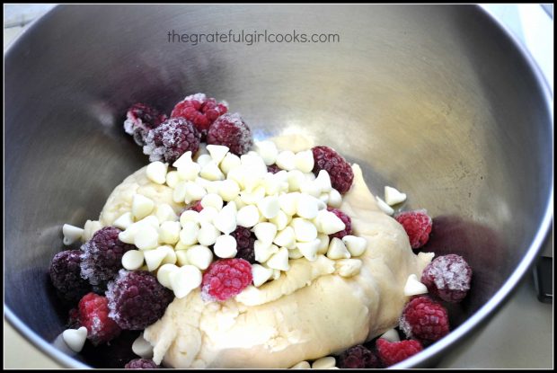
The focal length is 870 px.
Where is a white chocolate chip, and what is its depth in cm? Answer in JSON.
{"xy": [185, 279], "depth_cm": 27.2}
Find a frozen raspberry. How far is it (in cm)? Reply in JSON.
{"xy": [137, 299], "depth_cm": 27.0}
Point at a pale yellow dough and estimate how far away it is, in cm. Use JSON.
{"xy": [291, 297], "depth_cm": 27.9}
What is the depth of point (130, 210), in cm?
30.1
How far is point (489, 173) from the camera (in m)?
0.300
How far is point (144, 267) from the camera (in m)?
0.283
